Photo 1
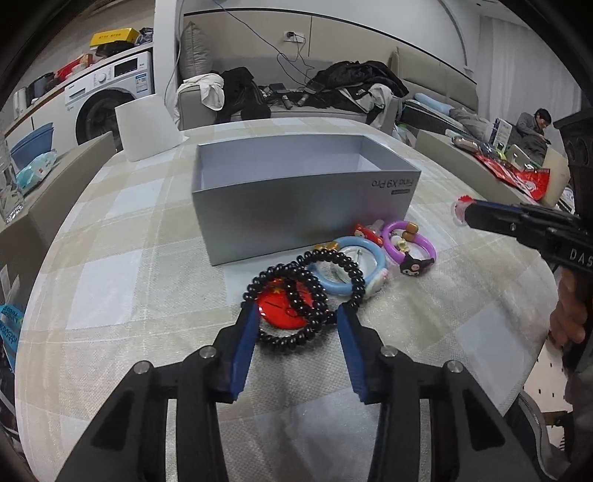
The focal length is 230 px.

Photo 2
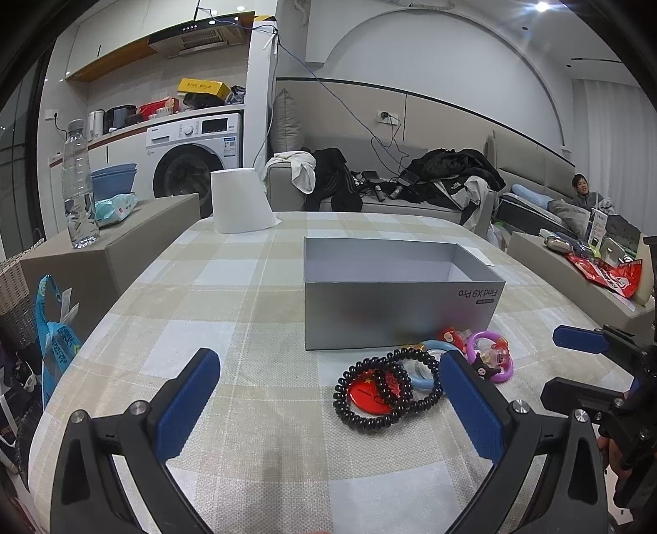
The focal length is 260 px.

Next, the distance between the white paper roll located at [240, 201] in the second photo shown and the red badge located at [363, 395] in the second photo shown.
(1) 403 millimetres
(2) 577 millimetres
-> (1) 403 millimetres
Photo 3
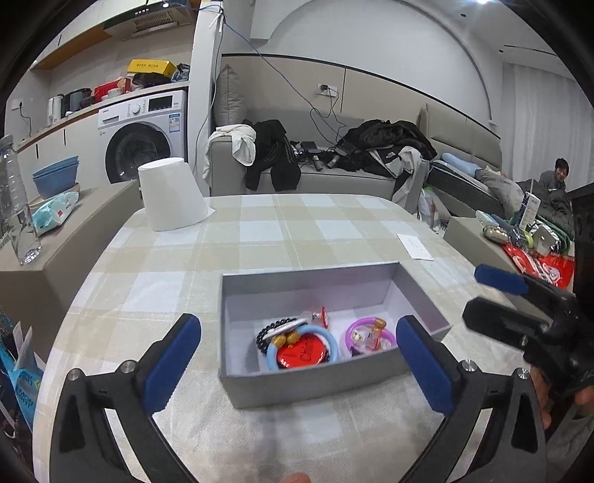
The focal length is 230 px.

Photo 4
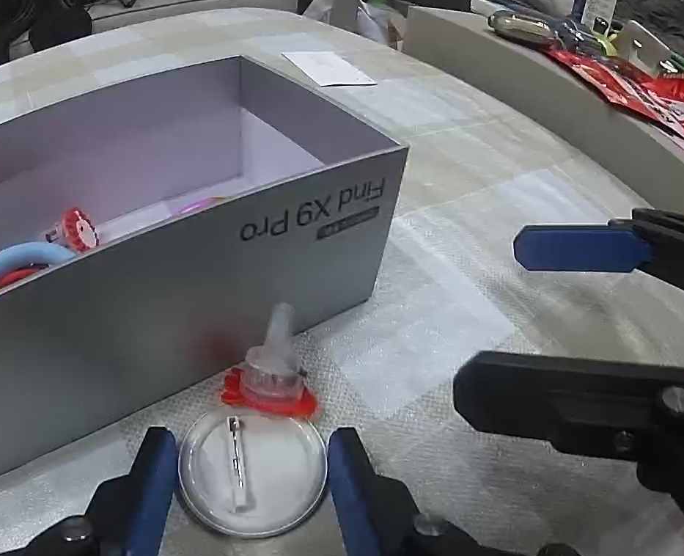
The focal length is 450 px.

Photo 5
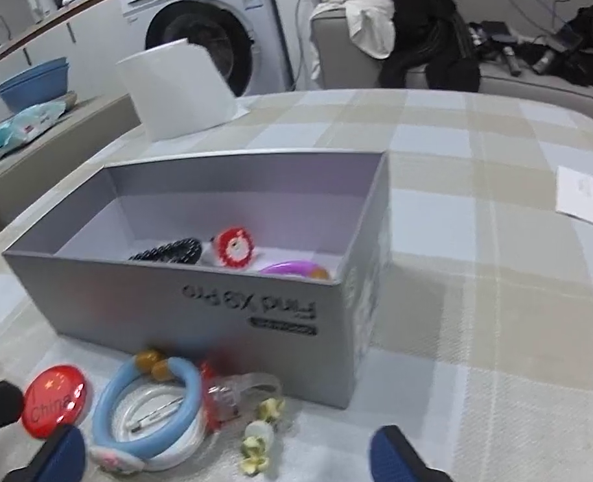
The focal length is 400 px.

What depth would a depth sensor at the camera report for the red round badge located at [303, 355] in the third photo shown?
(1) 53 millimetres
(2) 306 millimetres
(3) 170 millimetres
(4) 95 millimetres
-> (3) 170 millimetres
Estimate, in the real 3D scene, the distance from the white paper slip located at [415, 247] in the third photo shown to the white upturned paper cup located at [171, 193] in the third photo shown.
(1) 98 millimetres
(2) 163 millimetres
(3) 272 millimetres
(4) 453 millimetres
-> (4) 453 millimetres
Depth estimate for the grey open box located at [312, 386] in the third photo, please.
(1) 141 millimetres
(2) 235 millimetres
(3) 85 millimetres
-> (1) 141 millimetres
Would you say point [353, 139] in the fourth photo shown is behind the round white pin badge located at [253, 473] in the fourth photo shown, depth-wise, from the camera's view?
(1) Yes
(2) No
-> (1) Yes
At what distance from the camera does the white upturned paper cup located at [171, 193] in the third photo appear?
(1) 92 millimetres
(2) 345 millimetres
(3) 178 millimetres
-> (2) 345 millimetres
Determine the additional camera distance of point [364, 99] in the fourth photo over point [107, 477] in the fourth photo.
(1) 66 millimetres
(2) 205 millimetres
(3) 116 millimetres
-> (2) 205 millimetres
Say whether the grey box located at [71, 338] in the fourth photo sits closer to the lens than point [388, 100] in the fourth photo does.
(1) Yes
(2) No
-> (1) Yes
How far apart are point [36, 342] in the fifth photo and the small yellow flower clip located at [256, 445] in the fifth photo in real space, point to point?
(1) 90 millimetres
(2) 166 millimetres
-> (2) 166 millimetres
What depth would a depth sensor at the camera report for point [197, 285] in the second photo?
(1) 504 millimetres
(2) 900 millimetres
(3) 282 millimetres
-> (3) 282 millimetres
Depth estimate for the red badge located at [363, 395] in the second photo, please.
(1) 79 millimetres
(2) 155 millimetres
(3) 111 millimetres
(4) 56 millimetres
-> (2) 155 millimetres
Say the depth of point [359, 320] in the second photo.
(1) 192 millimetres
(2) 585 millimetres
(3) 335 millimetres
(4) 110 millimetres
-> (1) 192 millimetres
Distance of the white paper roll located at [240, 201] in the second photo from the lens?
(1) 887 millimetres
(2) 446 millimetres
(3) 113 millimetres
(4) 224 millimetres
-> (2) 446 millimetres
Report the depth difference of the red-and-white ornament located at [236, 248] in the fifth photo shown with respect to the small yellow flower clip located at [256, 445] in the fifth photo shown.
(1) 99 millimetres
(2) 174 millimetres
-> (1) 99 millimetres
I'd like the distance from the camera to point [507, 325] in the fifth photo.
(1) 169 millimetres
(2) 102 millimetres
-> (1) 169 millimetres
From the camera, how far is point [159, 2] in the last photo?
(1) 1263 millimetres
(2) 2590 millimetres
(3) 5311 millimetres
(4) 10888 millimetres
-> (1) 1263 millimetres
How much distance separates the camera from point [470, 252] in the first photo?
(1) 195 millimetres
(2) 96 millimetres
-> (1) 195 millimetres
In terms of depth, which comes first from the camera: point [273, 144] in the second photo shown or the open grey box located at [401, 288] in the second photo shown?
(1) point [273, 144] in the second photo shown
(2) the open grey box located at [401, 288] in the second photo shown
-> (2) the open grey box located at [401, 288] in the second photo shown
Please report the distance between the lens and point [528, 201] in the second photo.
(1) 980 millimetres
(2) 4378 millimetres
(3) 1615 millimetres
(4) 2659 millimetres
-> (3) 1615 millimetres
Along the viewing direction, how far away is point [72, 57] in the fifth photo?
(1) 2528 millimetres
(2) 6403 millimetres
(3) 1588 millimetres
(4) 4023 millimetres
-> (3) 1588 millimetres
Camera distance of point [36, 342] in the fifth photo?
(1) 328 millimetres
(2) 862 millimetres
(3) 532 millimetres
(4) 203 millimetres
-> (4) 203 millimetres
